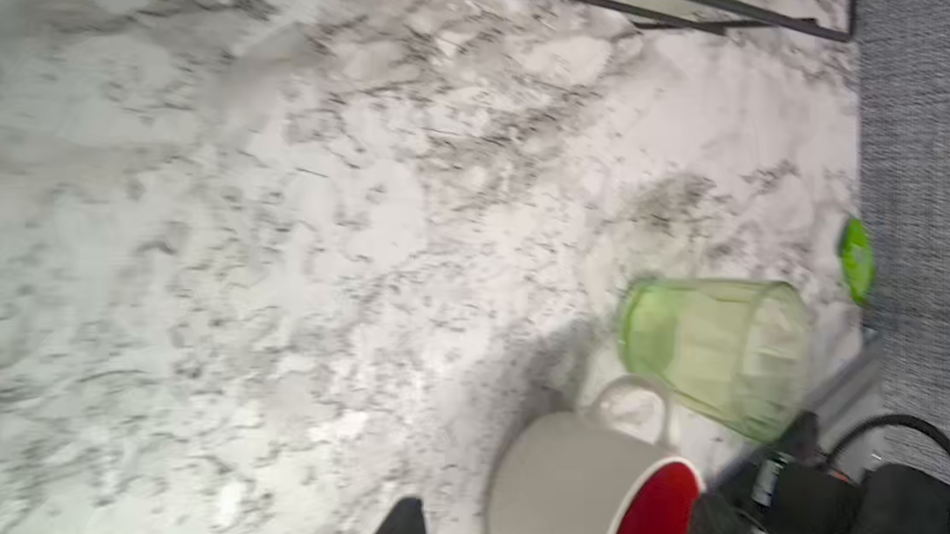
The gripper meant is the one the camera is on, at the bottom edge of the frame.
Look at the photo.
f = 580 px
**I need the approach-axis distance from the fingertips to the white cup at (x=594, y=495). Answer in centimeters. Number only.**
11.3

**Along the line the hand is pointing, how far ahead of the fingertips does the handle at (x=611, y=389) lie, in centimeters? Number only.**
18.3

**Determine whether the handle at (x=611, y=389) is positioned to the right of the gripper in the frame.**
Yes.

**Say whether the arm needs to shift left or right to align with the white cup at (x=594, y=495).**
right

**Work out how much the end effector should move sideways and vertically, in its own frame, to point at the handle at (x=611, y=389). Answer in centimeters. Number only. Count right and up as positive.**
(3.7, -15.0)

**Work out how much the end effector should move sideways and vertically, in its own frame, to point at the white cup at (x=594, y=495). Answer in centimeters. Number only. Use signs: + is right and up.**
(2.2, -14.0)

